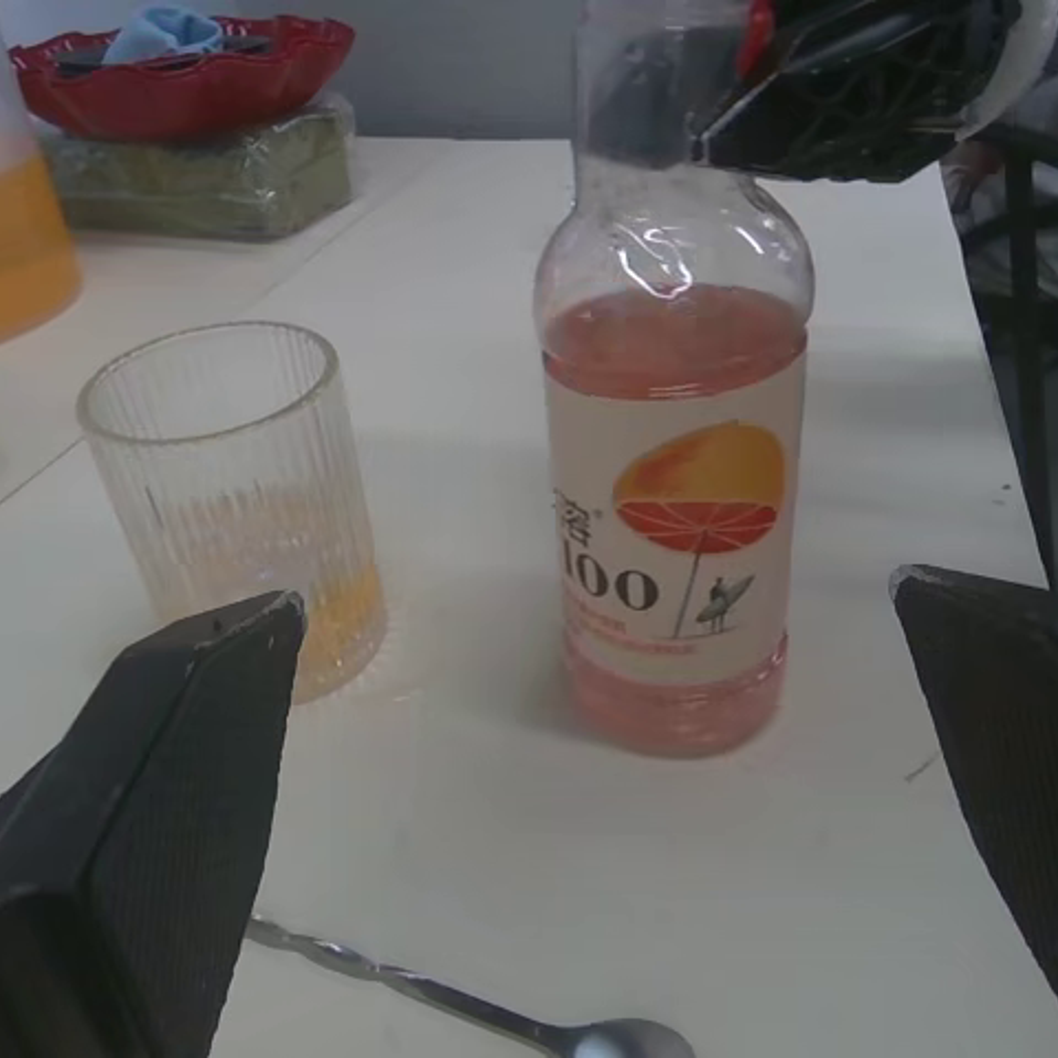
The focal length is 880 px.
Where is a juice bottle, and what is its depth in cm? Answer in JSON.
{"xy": [675, 287], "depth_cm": 16.8}
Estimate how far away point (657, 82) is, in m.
0.15
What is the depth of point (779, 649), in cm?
22.7
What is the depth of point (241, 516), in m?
0.21
